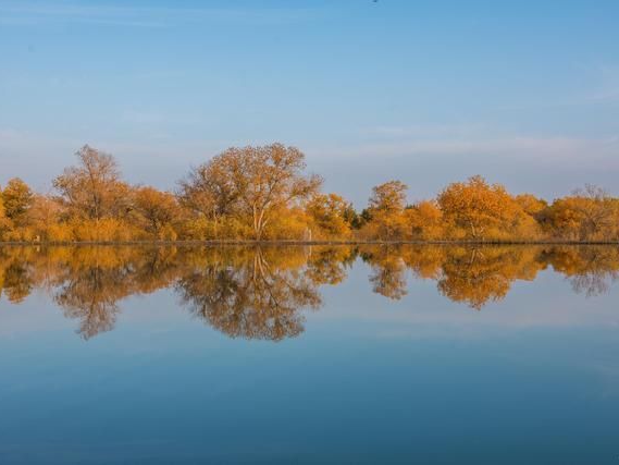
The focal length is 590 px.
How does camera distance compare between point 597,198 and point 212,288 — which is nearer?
point 212,288

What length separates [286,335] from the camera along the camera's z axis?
25.6 ft

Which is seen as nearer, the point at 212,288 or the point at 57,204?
the point at 212,288

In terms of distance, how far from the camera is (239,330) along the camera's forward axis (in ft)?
26.7

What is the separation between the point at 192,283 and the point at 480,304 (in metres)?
6.79

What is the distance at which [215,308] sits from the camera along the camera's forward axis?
32.8 feet

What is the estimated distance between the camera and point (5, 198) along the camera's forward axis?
46.9 m

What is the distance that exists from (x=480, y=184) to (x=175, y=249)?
76.8 feet

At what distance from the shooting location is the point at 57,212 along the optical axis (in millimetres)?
42909

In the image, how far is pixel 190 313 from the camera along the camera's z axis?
9755 mm

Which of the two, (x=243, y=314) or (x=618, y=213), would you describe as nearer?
(x=243, y=314)

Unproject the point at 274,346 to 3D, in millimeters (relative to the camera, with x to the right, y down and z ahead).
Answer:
(-422, 1387, 7138)

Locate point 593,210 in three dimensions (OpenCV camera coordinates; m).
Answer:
(20.34, -1.56, 41.57)

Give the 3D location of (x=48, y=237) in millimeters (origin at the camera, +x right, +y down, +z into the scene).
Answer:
(-18254, 381, 41534)

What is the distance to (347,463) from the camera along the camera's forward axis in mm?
3778

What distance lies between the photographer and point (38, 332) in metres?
8.33

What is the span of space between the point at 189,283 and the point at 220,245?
24.1 m

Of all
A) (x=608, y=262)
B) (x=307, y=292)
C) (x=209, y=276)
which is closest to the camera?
(x=307, y=292)

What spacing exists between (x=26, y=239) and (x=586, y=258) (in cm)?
3651

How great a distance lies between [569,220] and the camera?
4927 cm

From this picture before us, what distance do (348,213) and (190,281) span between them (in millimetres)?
45090

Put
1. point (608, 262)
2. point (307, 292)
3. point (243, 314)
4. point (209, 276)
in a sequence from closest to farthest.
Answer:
point (243, 314)
point (307, 292)
point (209, 276)
point (608, 262)

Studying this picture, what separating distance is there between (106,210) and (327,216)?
18890 mm
